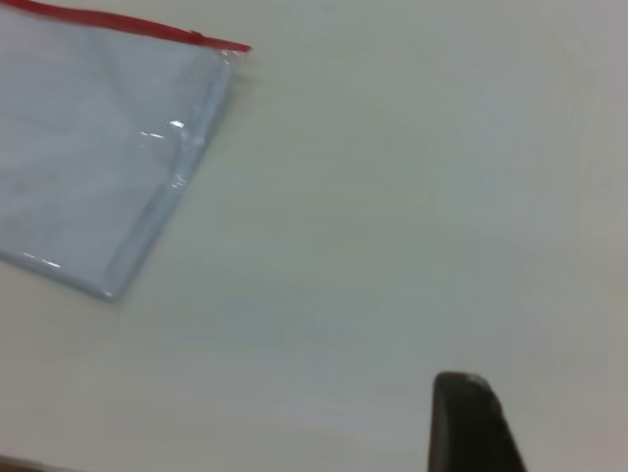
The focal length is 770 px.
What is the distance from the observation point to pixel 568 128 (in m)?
0.600

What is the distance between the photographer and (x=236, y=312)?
528 millimetres

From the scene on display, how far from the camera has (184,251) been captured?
1.806ft

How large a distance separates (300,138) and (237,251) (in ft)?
0.362

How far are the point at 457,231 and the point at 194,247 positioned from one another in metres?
0.189

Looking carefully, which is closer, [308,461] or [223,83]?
[308,461]

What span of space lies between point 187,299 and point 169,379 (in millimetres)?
58

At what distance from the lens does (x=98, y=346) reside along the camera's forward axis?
1.693 feet

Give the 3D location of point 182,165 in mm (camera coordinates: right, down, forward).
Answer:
(-102, -54, 586)

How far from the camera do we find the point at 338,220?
56.4 centimetres

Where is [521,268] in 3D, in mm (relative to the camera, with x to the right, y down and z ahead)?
(143, 22, 541)

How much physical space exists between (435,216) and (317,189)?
89mm

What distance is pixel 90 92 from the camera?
0.620 metres

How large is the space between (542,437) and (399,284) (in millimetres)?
131

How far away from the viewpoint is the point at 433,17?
0.660 meters

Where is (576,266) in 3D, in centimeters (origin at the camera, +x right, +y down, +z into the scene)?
(18.0, 2.1, 54.1)

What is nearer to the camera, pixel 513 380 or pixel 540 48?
pixel 513 380

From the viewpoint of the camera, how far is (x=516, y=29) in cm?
65.2

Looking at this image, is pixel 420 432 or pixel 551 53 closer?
pixel 420 432

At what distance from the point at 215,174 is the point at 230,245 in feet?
0.210

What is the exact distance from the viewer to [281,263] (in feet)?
1.793
